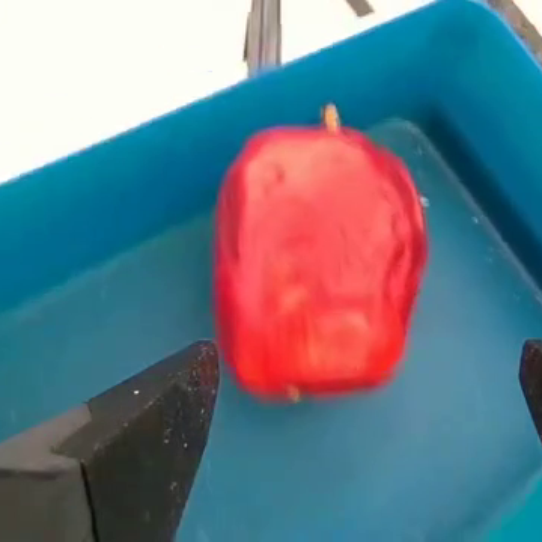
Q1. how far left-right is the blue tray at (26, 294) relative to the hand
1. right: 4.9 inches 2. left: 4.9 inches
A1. 2

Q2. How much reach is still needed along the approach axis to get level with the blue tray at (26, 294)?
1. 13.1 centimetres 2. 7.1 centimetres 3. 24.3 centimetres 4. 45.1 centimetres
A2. 2

